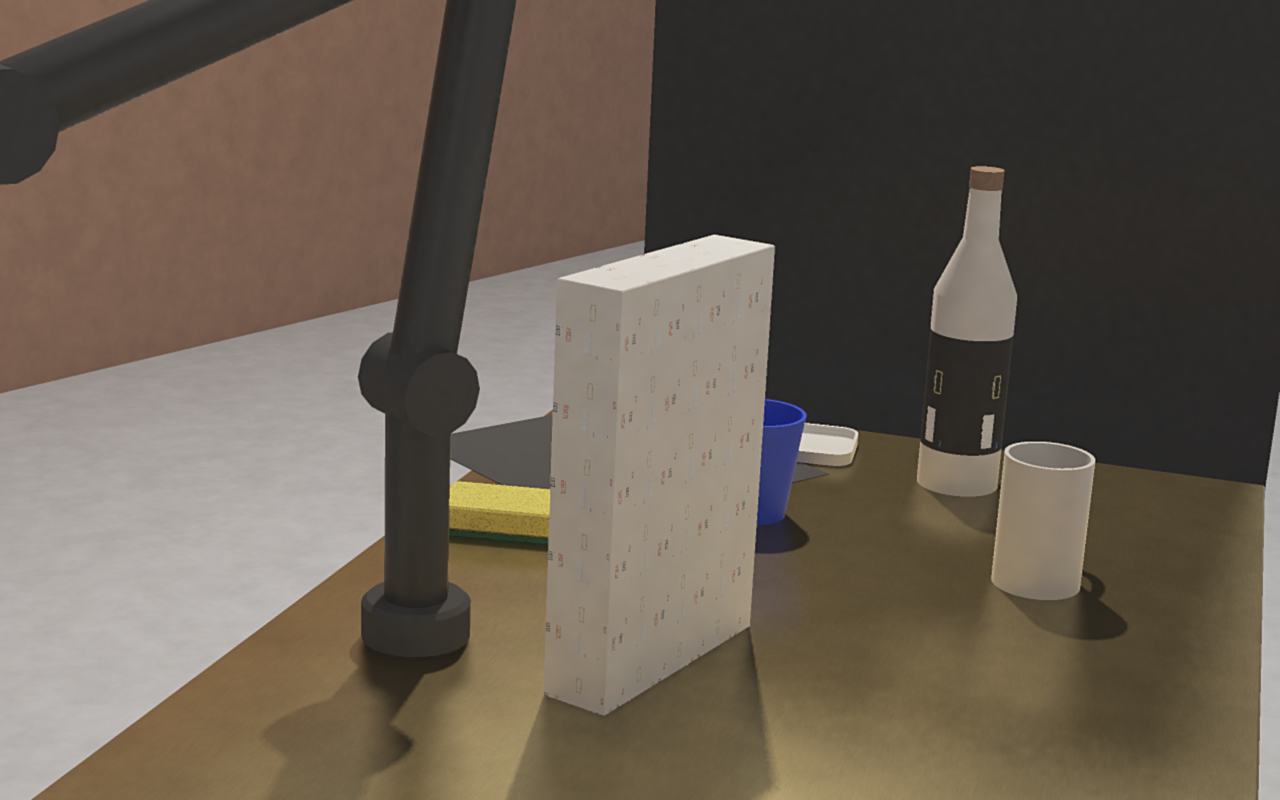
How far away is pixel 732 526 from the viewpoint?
4.535 feet

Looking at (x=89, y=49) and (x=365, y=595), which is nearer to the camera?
(x=89, y=49)

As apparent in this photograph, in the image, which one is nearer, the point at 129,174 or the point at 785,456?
the point at 785,456

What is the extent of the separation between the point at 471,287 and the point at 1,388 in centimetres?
155.1

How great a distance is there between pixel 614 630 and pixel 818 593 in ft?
0.945

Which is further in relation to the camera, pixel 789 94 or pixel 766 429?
pixel 789 94

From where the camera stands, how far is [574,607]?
50.16 inches

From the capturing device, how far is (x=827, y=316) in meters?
2.185

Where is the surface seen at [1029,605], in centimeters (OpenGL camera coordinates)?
(31.2, -16.5, -150.4)

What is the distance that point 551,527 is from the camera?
50.00 inches

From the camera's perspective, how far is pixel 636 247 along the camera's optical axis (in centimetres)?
605.6

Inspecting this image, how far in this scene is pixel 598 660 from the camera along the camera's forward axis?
1272mm

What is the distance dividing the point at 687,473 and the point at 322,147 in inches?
147.93

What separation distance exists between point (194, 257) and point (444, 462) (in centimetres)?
344.4

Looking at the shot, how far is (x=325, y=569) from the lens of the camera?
3.327 m

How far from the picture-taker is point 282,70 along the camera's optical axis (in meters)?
4.731

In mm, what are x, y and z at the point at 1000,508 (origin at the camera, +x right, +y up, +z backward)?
(294, -88, -1529)
